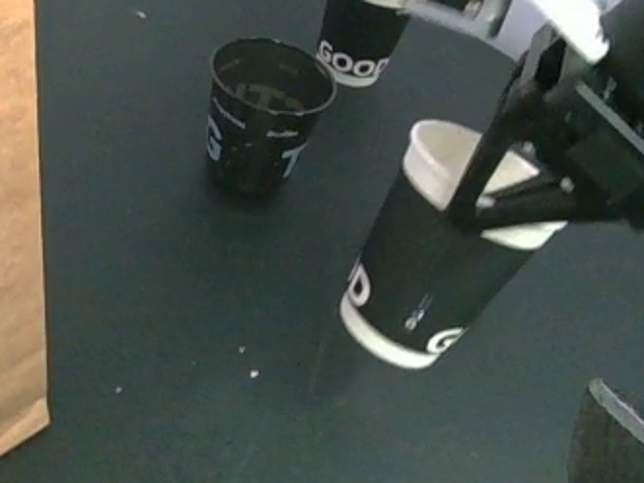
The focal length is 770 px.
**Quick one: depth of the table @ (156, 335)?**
457 millimeters

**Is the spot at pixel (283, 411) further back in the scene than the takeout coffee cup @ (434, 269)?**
yes

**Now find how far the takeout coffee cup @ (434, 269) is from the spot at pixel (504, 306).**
211 millimeters

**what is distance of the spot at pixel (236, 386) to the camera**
451 millimeters

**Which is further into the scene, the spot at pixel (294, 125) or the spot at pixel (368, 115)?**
the spot at pixel (368, 115)

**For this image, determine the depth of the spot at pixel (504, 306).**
558 millimeters

